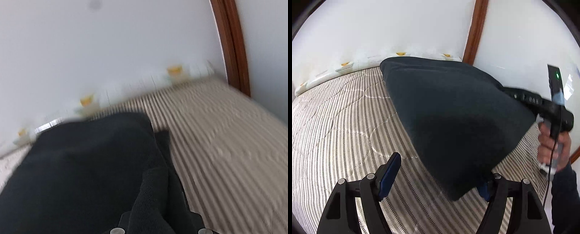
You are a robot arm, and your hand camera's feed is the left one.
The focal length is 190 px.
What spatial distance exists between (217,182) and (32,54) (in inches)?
21.63

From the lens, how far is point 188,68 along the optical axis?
1.563ft

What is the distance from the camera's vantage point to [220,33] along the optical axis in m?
0.46

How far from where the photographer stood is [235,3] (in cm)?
39.9

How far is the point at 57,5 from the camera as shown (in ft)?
1.36

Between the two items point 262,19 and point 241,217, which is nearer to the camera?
point 241,217

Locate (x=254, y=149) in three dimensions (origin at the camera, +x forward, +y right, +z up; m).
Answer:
(0.211, 0.143, -0.038)

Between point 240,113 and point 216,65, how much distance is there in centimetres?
25.5

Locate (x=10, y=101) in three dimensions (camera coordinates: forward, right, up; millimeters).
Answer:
(493, -426, 70)

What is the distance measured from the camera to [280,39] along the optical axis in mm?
314

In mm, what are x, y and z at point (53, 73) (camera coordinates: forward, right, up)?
(483, -253, 132)

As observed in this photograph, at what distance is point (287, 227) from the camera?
10.7 cm

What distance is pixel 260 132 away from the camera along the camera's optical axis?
236 mm

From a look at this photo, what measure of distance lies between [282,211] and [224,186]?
0.234 ft

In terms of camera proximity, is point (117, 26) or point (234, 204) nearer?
point (234, 204)

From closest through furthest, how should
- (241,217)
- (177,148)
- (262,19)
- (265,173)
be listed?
(241,217)
(265,173)
(177,148)
(262,19)

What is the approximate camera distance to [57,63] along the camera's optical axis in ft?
1.56

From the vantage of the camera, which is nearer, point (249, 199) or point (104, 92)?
point (249, 199)

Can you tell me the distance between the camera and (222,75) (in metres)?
0.52

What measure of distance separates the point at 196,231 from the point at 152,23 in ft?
1.62

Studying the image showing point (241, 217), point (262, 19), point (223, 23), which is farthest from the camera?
point (223, 23)

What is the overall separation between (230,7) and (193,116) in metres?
0.33

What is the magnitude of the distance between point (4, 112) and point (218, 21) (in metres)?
0.70
